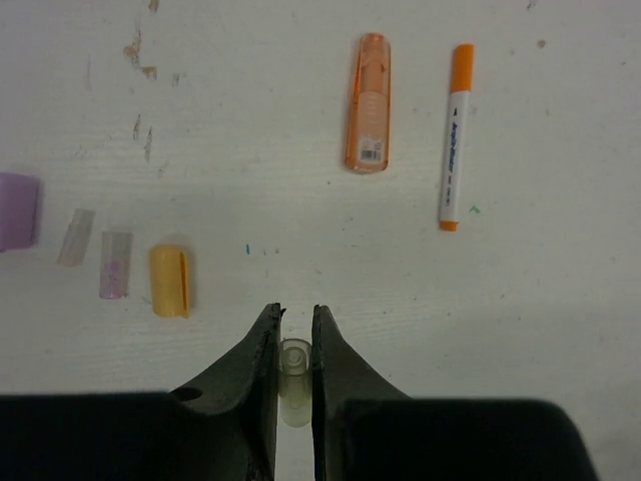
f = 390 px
Prompt: gripper aperture needed for the yellow cap at x=170, y=273?
Response: About 2.0 cm.

Prompt: how far is it the orange cap at x=464, y=52 to the yellow cap at x=170, y=273
Response: About 23.2 cm.

Prompt: Which one is deeper in the image, the lilac cap at x=18, y=189 or the orange cap at x=464, y=52?
Response: The orange cap.

